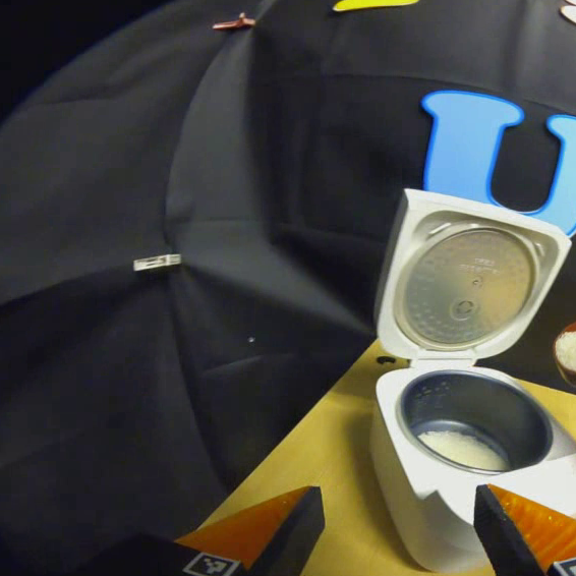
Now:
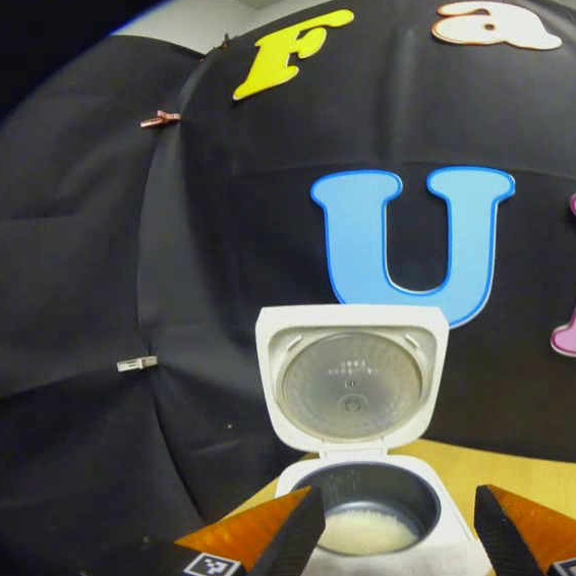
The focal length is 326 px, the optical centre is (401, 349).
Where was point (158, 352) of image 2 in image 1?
[182, 250]
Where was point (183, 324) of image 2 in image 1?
[221, 221]
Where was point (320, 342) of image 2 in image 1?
[464, 233]
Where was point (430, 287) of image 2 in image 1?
[528, 209]
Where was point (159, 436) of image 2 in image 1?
[171, 352]
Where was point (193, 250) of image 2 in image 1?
[250, 142]
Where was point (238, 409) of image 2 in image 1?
[263, 320]
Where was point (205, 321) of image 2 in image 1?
[247, 219]
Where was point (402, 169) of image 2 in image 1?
[525, 105]
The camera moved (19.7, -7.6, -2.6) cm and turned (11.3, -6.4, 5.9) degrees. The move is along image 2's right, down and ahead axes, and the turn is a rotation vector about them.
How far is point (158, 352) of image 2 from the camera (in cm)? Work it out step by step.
Same point in image 1: (182, 250)
Lens distortion: too large to triangulate
Depth by eye ~ 62.4 cm
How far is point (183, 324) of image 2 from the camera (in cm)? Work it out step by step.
Same point in image 1: (221, 221)
Lens distortion: too large to triangulate
Depth by eye ~ 65.4 cm
